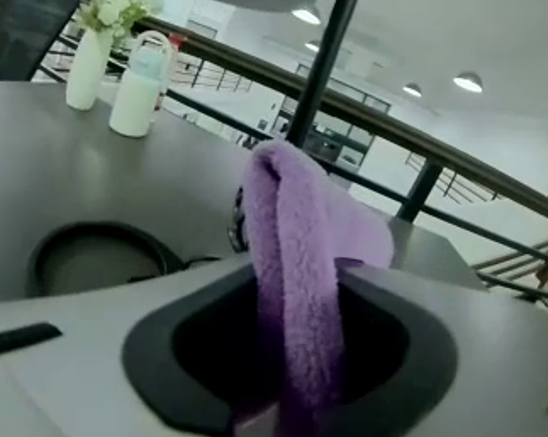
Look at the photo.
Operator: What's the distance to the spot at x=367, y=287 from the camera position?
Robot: 8.5 centimeters
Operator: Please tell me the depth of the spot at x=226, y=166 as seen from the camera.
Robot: 57.3 centimeters
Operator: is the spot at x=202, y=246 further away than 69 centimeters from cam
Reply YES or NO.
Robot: NO
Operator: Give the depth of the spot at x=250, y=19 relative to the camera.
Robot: 452.9 centimeters
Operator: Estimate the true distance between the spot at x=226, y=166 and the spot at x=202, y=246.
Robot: 28.1 centimeters
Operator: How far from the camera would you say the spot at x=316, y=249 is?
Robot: 8.7 centimeters
